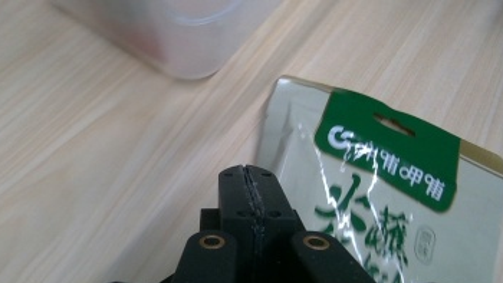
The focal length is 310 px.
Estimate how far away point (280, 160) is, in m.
0.156
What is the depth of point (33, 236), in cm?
14.3
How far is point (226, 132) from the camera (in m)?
0.168
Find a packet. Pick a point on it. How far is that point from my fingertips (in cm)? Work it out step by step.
Where the fingertips would meet: pixel (243, 193), depth ≈ 11.4 cm
Packet: pixel (393, 186), depth ≈ 14.8 cm
Ahead = object depth − fingertip depth = 14.8 − 11.4 = 3.4 cm
Right of the fingertips ≈ 7.4 cm
Down from the fingertips ≈ -0.1 cm
Straight-line distance = √(ahead² + right² + down²) = √(3.4² + 7.4² + (-0.1)²) = 8.1 cm
